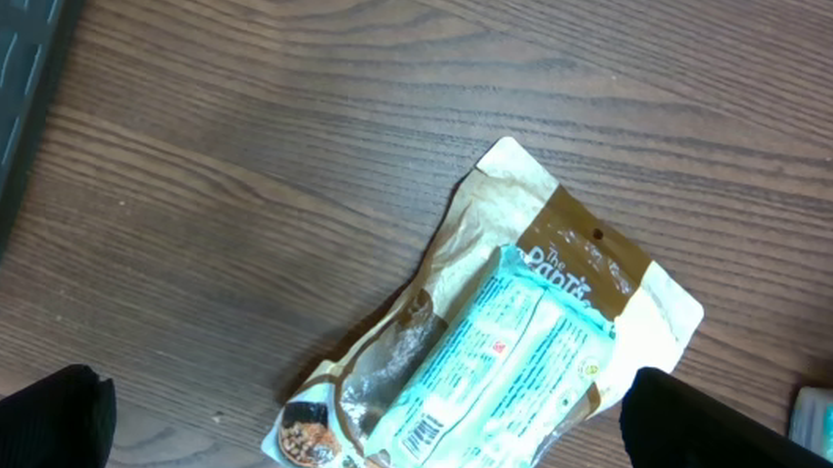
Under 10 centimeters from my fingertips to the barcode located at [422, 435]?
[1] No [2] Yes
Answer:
[1] No
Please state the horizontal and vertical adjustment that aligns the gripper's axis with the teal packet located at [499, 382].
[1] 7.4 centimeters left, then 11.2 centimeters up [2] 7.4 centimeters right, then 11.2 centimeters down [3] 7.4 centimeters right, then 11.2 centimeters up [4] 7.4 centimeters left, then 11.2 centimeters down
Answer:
[2] 7.4 centimeters right, then 11.2 centimeters down
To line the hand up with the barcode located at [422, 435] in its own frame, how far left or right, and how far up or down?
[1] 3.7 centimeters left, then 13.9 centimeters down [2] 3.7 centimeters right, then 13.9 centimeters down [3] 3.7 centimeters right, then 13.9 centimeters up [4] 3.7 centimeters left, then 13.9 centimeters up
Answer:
[2] 3.7 centimeters right, then 13.9 centimeters down
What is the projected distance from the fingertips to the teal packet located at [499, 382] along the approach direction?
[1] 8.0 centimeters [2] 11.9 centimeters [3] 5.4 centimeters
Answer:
[2] 11.9 centimeters
